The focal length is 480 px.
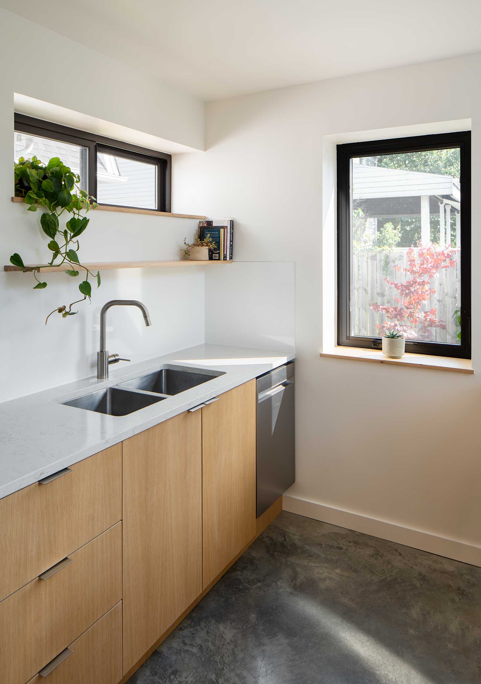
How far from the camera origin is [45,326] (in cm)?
207

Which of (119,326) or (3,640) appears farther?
(119,326)

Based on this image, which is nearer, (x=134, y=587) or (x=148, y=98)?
(x=134, y=587)

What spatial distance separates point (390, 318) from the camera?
2.76 metres

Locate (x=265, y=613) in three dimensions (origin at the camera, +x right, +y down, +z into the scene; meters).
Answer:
(0.11, 1.17, 2.08)

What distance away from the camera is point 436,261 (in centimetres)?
261

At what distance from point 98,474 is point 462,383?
1.82m

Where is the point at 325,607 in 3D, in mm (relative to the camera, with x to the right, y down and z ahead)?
(375, 1167, 2115)

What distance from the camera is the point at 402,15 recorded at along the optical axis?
1.92 meters

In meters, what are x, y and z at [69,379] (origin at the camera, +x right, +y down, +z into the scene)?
(-0.78, 0.17, 2.20)

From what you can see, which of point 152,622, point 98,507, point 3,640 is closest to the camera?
point 3,640

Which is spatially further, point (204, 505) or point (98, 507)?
point (204, 505)

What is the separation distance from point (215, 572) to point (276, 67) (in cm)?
245

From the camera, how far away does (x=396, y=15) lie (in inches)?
75.3

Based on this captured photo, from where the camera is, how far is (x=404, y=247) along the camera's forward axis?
2693 mm

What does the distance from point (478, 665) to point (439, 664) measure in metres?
0.15

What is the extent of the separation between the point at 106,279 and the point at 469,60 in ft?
6.60

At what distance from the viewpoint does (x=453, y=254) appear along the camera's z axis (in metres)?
2.56

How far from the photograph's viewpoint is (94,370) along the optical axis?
2332 mm

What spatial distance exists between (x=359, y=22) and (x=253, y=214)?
113cm

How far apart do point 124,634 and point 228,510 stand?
713 mm

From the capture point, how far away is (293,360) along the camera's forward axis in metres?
2.85

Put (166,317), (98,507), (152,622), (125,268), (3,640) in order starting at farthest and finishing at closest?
(166,317), (125,268), (152,622), (98,507), (3,640)
